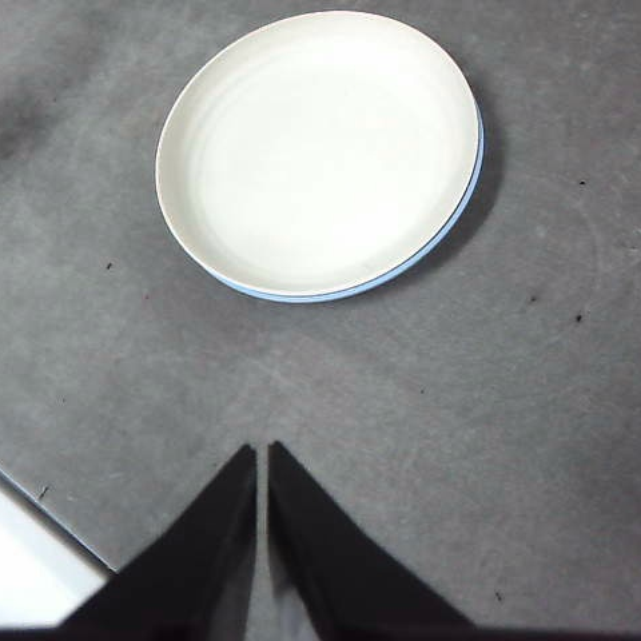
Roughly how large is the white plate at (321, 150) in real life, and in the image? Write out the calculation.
Physical span ≈ 20.1 cm
Edge pixels: (170, 230), (465, 82)
Apparent span = √((465 − 170)² + (230 − 82)²) = 330 px
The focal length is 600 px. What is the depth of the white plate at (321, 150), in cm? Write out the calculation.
Distance = focal length × physical span / apparent span = 600 × 20.1 / 330 = 36.5 cm
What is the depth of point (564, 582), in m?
0.283
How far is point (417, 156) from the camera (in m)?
0.378
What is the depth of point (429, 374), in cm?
33.5
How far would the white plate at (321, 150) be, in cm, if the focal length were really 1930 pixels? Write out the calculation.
Distance = focal length × physical span / apparent span = 1930 × 20.1 / 330 = 117.6 cm
